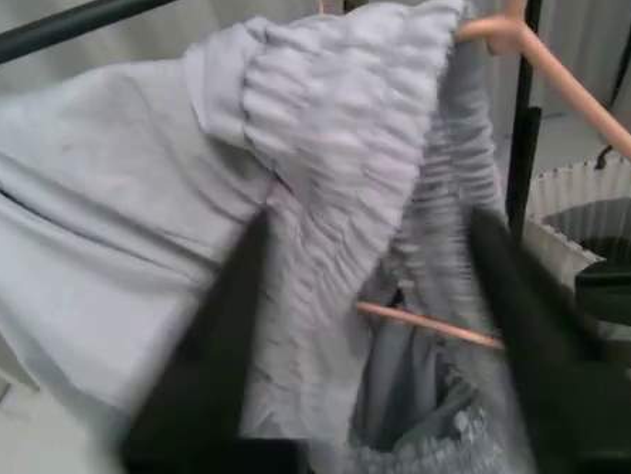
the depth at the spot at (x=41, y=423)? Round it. About 141 centimeters
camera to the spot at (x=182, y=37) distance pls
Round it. About 107 centimeters
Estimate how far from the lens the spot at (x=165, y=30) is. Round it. About 105 centimeters
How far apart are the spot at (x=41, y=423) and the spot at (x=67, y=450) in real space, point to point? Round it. About 15 centimeters
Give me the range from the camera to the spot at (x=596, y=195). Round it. About 111 centimeters
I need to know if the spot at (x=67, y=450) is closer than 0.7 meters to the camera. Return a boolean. False
